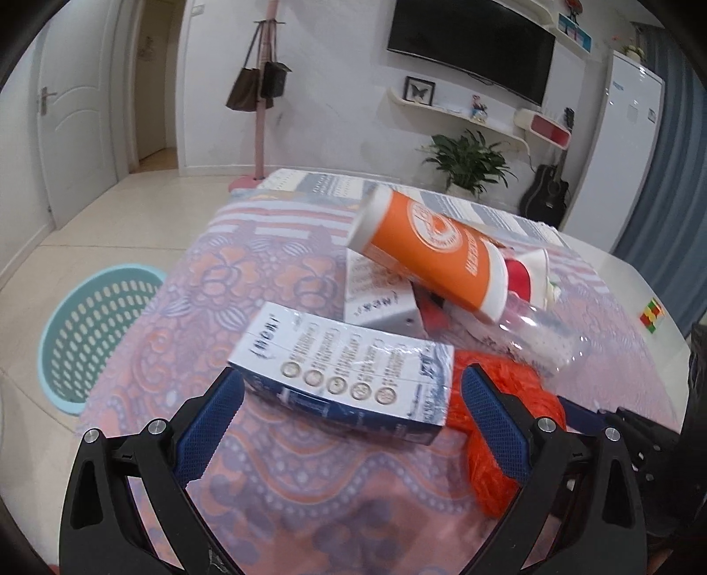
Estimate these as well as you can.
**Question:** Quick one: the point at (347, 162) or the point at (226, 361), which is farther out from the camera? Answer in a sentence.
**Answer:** Between the point at (226, 361) and the point at (347, 162), the one lying at greater depth is the point at (347, 162).

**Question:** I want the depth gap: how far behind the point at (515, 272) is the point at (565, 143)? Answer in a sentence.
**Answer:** The depth of the point at (565, 143) exceeds that of the point at (515, 272) by 99.8 cm.

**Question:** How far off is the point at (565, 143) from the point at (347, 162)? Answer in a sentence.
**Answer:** The 3D distance between the point at (347, 162) and the point at (565, 143) comes to 157.3 cm.

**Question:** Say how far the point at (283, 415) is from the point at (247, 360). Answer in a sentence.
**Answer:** Between the point at (283, 415) and the point at (247, 360), the distance is 4.6 cm.

